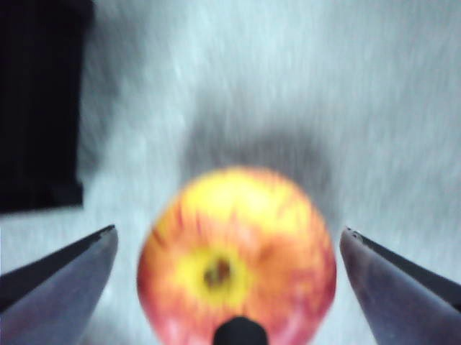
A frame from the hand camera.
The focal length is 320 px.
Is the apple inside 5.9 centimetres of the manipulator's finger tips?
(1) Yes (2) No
1
